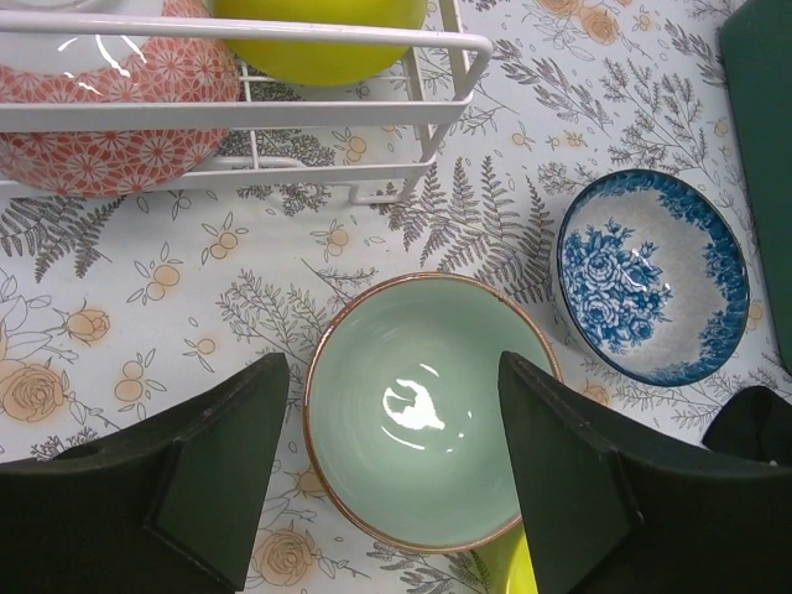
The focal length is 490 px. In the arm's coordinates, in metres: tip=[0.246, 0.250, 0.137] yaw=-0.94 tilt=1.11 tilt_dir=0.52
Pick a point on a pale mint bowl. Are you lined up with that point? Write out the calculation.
Pale mint bowl: pixel (405, 438)
Spot straight below the gripper: (356, 382)
Offset right in the image ≈ 0.029 m
Offset up in the image ≈ -0.026 m
Image right, in the arm's axes = (cos(yaw), sin(yaw)) = (cos(-0.94), sin(-0.94)) = (0.590, -0.808)
Image up, in the arm's axes = (-sin(yaw), cos(yaw)) = (0.808, 0.590)
Move = offset right · image right + offset up · image up = 0.029 · (0.590, -0.808) + (-0.026) · (0.808, 0.590) = (-0.004, -0.039) m
New position = tip + move = (0.246, 0.250) + (-0.004, -0.039) = (0.242, 0.211) m
Length of the move = √((-0.004)² + (-0.039)²) = 0.039 m
Lined up (within 0.02 m)? 0.039 ≥ 0.02, so no
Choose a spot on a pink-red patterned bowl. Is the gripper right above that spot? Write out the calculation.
Pink-red patterned bowl: pixel (45, 68)
Spot straight below the gripper: (356, 382)
Offset right in the image ≈ -0.117 m
Offset up in the image ≈ 0.099 m
Image right, in the arm's axes = (cos(yaw), sin(yaw)) = (cos(-0.94), sin(-0.94)) = (0.590, -0.808)
Image up, in the arm's axes = (-sin(yaw), cos(yaw)) = (0.808, 0.590)
Move = offset right · image right + offset up · image up = -0.117 · (0.590, -0.808) + 0.099 · (0.808, 0.590) = (0.011, 0.153) m
New position = tip + move = (0.246, 0.250) + (0.011, 0.153) = (0.257, 0.403) m
Length of the move = √(0.011² + 0.153²) = 0.153 m
Lined up (within 0.02 m)? 0.153 ≥ 0.02, so no
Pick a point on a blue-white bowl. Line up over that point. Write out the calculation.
Blue-white bowl: pixel (652, 279)
Spot straight below the gripper: (356, 382)
Offset right in the image ≈ 0.188 m
Offset up in the image ≈ 0.068 m
Image right, in the arm's axes = (cos(yaw), sin(yaw)) = (cos(-0.94), sin(-0.94)) = (0.590, -0.808)
Image up, in the arm's axes = (-sin(yaw), cos(yaw)) = (0.808, 0.590)
Move = offset right · image right + offset up · image up = 0.188 · (0.590, -0.808) + 0.068 · (0.808, 0.590) = (0.166, -0.112) m
New position = tip + move = (0.246, 0.250) + (0.166, -0.112) = (0.412, 0.138) m
Length of the move = √(0.166² + (-0.112)²) = 0.200 m
Lined up before moving (within 0.02 m)? 0.200 ≥ 0.02, so no
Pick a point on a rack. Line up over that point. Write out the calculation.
Rack: pixel (433, 118)
Spot straight below the gripper: (356, 382)
Offset right in the image ≈ 0.020 m
Offset up in the image ≈ 0.100 m
Image right, in the arm's axes = (cos(yaw), sin(yaw)) = (cos(-0.94), sin(-0.94)) = (0.590, -0.808)
Image up, in the arm's axes = (-sin(yaw), cos(yaw)) = (0.808, 0.590)
Move = offset right · image right + offset up · image up = 0.020 · (0.590, -0.808) + 0.100 · (0.808, 0.590) = (0.093, 0.043) m
New position = tip + move = (0.246, 0.250) + (0.093, 0.043) = (0.339, 0.293) m
Length of the move = √(0.093² + 0.043²) = 0.102 m
Lined up before moving (within 0.02 m)? 0.102 ≥ 0.02, so no
